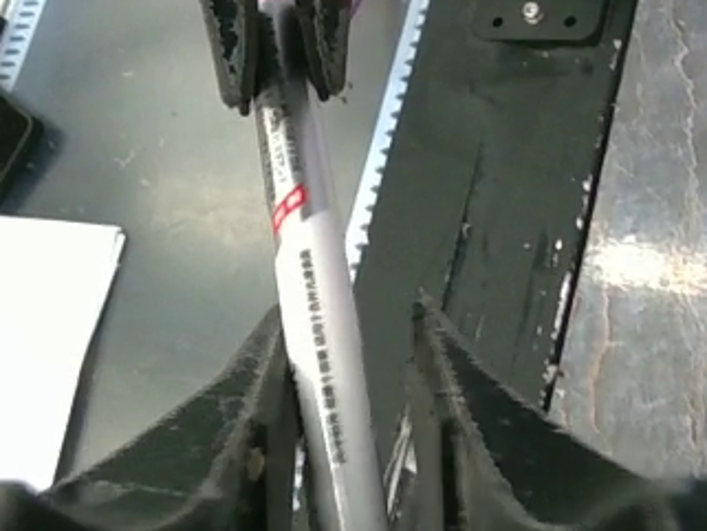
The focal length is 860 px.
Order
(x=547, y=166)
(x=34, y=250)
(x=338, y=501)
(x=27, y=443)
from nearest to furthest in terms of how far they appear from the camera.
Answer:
1. (x=338, y=501)
2. (x=547, y=166)
3. (x=27, y=443)
4. (x=34, y=250)

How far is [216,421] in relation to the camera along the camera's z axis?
0.09 metres

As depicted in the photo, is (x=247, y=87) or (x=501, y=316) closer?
(x=247, y=87)

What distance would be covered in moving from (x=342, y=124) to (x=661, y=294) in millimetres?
206

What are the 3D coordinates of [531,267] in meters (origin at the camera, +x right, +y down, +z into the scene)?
(0.086, 0.001, 0.414)

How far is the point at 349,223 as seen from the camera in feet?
1.55

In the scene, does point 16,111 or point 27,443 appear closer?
point 27,443

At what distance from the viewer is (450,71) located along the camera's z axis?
0.47m

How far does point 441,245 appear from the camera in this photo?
1.444ft

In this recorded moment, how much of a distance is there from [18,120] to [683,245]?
475 mm

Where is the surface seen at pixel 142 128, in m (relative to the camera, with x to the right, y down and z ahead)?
(-0.143, -0.093, 0.581)

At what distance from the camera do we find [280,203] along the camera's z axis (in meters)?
0.12

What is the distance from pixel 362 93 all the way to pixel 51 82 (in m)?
0.28

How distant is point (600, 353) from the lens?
388 millimetres

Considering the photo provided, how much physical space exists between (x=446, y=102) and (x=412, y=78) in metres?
0.03

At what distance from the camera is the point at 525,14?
1.451ft

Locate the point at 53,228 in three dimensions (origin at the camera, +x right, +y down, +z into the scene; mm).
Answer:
(-206, -26, 594)

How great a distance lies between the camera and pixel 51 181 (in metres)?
0.61

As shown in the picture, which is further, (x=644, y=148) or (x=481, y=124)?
(x=481, y=124)

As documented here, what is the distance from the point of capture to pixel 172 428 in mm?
92

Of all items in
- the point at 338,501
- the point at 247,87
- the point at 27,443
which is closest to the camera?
the point at 338,501

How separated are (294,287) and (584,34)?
1.147ft

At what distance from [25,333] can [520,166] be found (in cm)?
34.8
